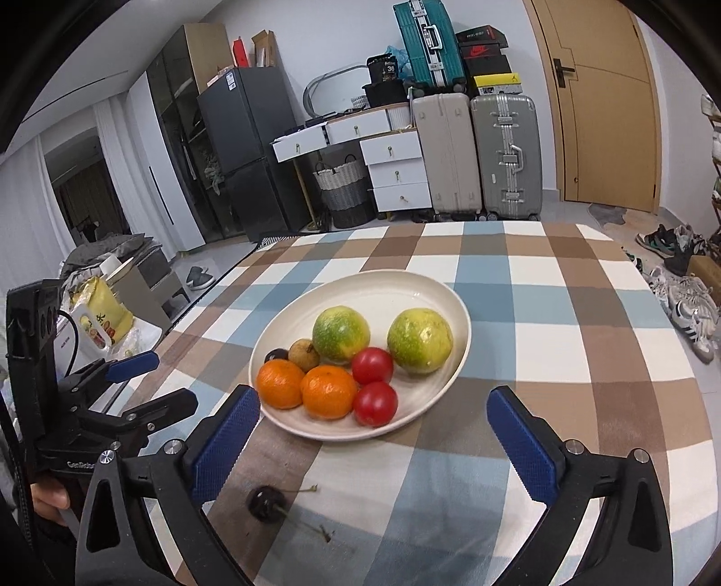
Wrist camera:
Prompt: How far does the white plate at [383, 293] lie from the point of view of this shot?
Options: 32 cm | 18 cm
Response: 32 cm

Prompt: How far does the stem at [282, 511] lie from the point of view of this shot?
Options: 15 cm | 31 cm | 141 cm | 66 cm
Response: 15 cm

Prompt: How far does the surface at [197, 208] lie from the point of view of this shot?
Options: 380 cm | 249 cm
Response: 249 cm

